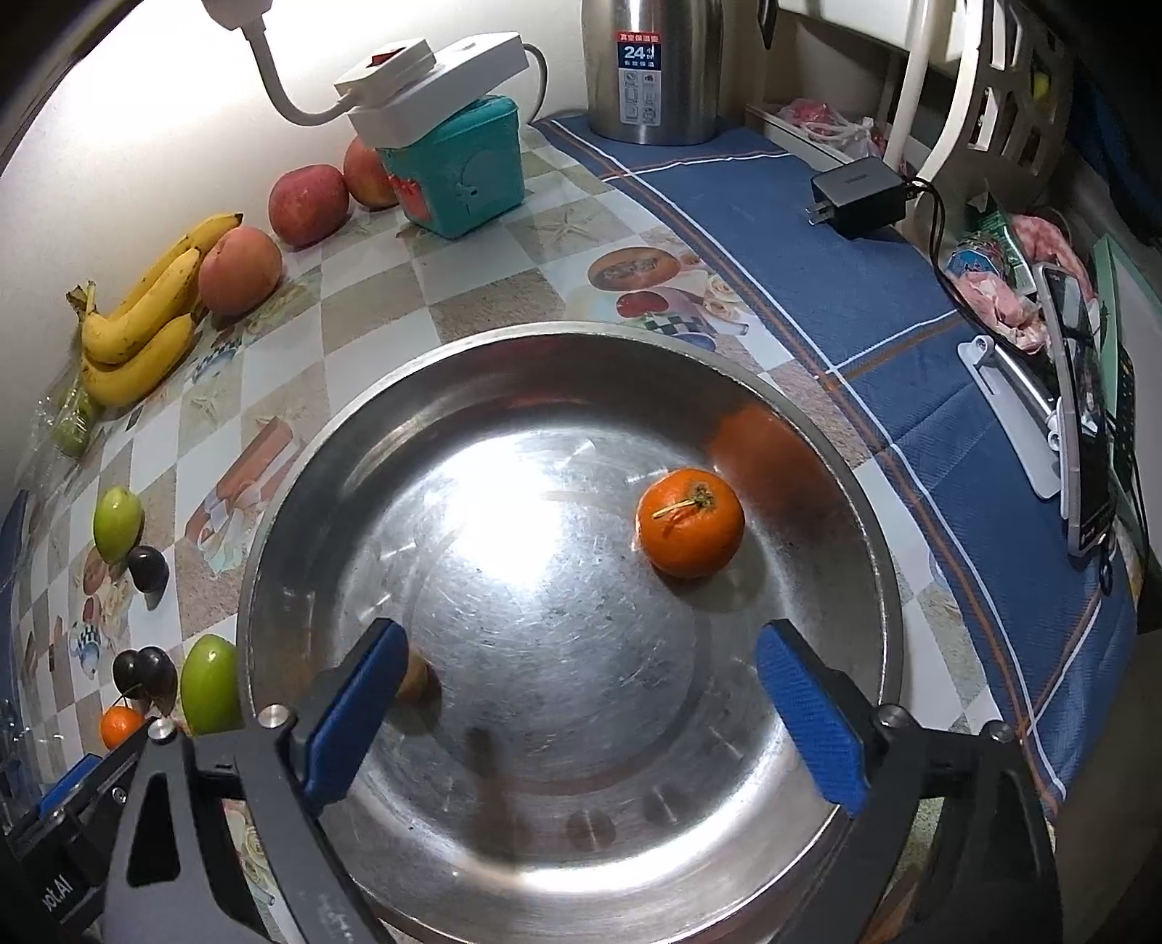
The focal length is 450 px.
camera-to-orange @ (691, 522) distance - 13.5 cm
the orange @ (691, 522) width, estimated - 3.5 cm
the steel bowl @ (595, 775) depth estimate - 13.4 cm
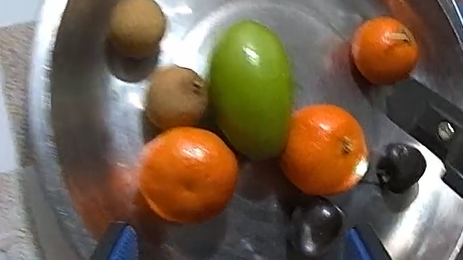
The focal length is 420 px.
camera-to-dark round fruit @ (402, 166) distance - 20.5 cm
the green fruit @ (250, 73) width, estimated - 3.4 cm
the green fruit @ (250, 73) depth estimate - 16.4 cm
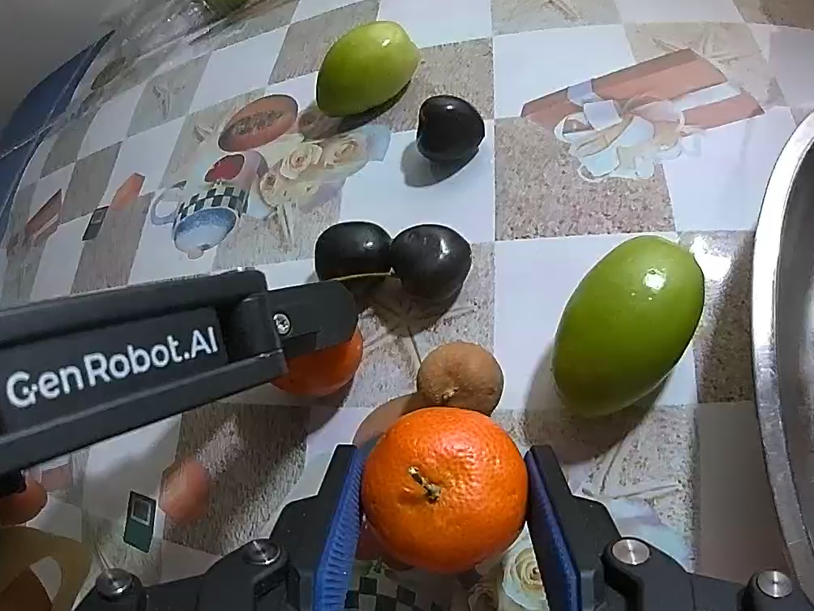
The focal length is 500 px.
camera-to-tangerine @ (443, 485) distance - 10.2 cm
the tangerine @ (443, 485) width, estimated - 3.7 cm
